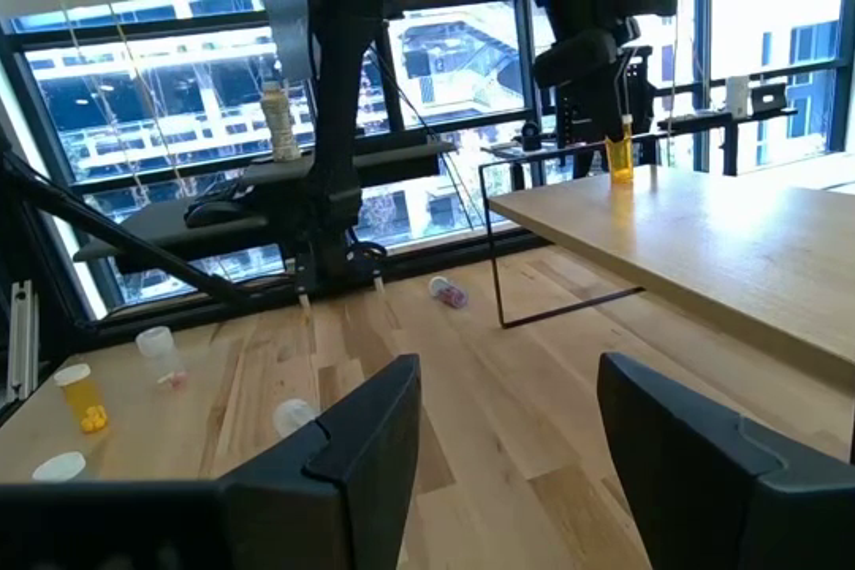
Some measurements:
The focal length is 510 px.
1. How far do I need to slide sideways to line up with the bottle at x=619, y=149? Reply in plain English.
About 13.2 cm right.
2. Estimate how far from the lens the bottle at x=619, y=149 is. Reply in plain English.
That's 48.9 cm.
